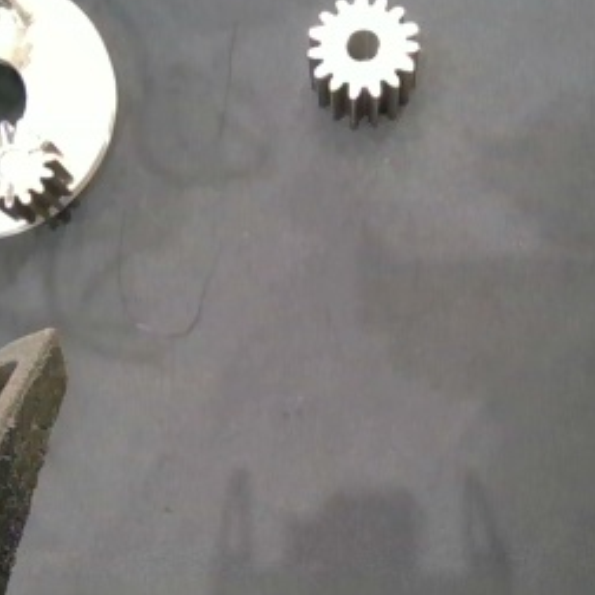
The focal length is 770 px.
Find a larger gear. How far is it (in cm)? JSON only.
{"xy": [364, 48], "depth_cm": 35.5}
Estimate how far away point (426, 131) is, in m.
0.369
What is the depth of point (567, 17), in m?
0.368
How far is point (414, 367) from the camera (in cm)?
35.7
